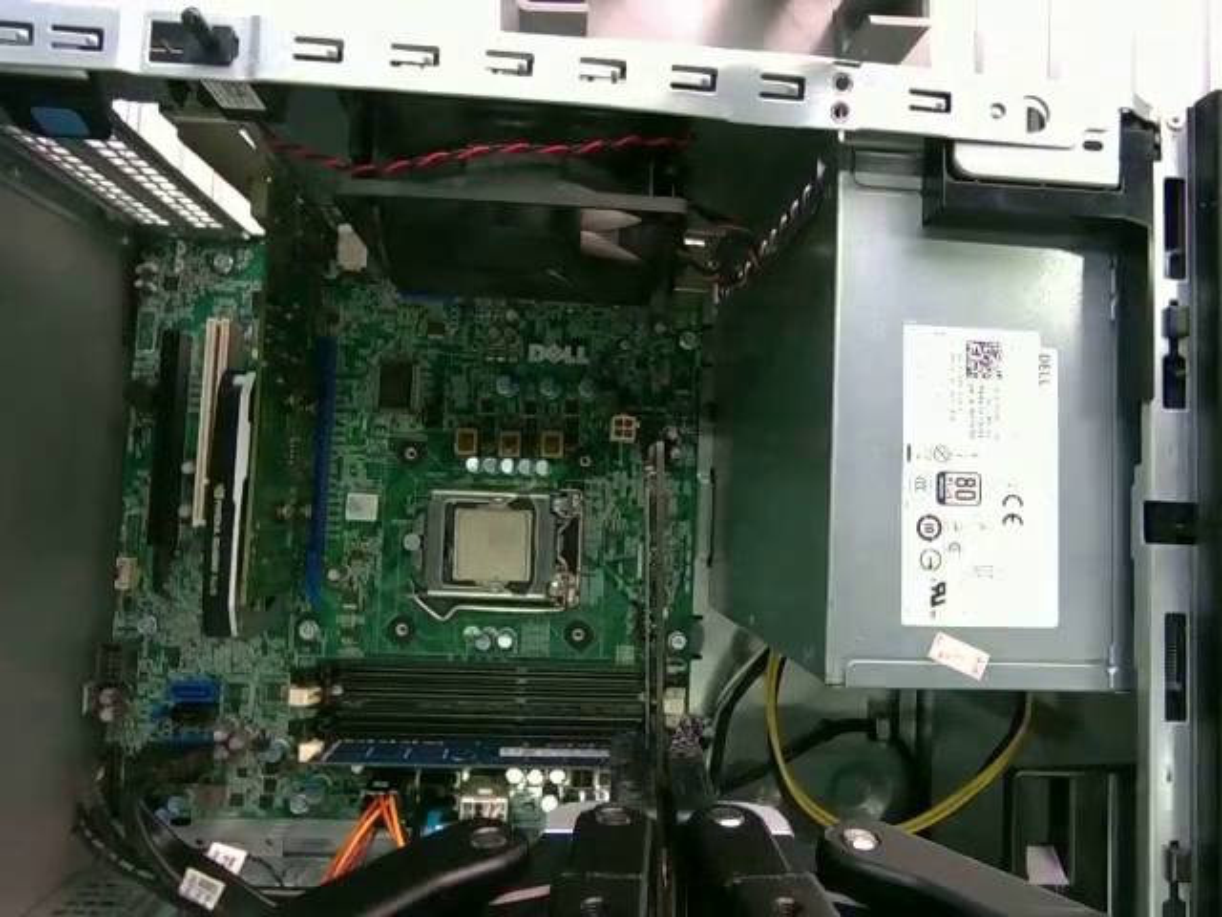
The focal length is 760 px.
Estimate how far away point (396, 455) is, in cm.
32.7
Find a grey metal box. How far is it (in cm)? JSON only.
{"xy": [808, 457], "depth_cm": 21.3}
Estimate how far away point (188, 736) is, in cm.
30.9
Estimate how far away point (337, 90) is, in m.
0.176
